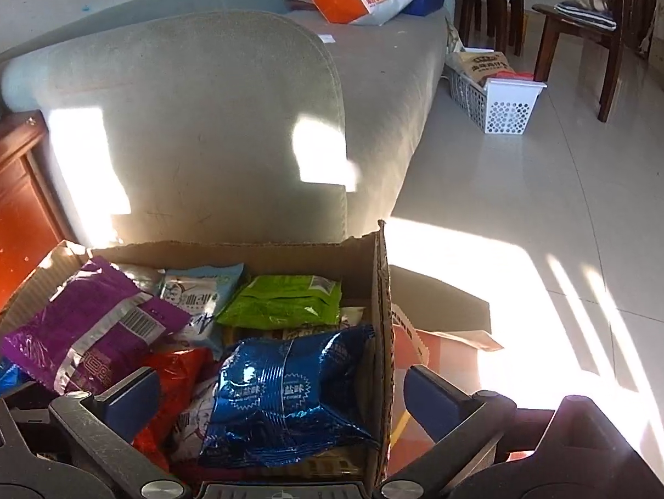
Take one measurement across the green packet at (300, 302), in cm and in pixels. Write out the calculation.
Physical size ≈ 7.6 cm
Edge pixels: (230, 302), (340, 302)
Apparent size = 340 − 230 = 110 px
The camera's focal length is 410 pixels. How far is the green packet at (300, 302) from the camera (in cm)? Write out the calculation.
Distance = focal length × physical size ÷ apparent size = 410 × 7.6 ÷ 110 = 28.3 cm
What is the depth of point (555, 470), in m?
0.05
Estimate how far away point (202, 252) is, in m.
0.33
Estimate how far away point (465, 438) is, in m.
0.07
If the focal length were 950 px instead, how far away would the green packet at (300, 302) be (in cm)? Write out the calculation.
Distance = focal length × physical size ÷ apparent size = 950 × 7.6 ÷ 110 = 65.6 cm
